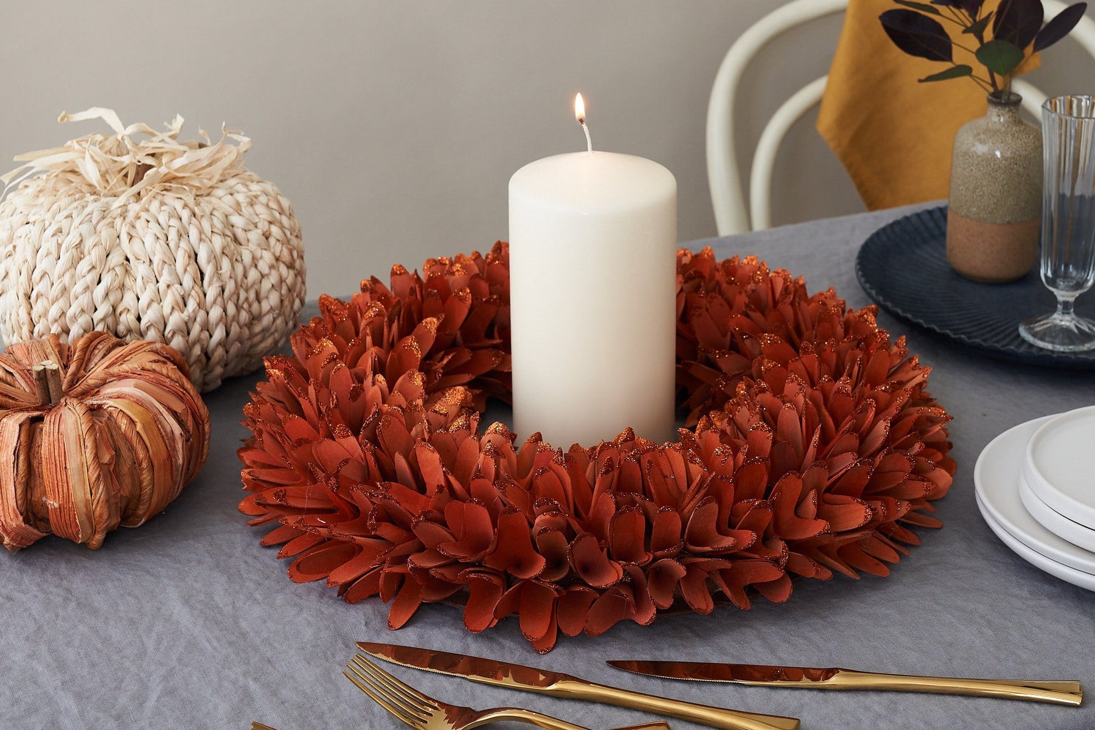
Depth to the white pillar candle at column 591, row 297, please. Answer: Roughly 30.5 in from the viewpoint.
the camera and the ceramic bud vase at column 996, row 195 less than 30 in apart? Reply YES or NO. Answer: NO
Find the depth of the spot at pixel column 199, row 240. Answer: Roughly 33.4 in.
How far away does the sparkly autumnal wooden wreath at column 606, row 506 sit from the point where this was shot? Answer: Roughly 27.6 in from the viewpoint.
Give an estimate of the distance between the fork tine at column 396, row 684 and the ceramic bud vase at column 996, row 195. Answer: Looks like 21.1 in.
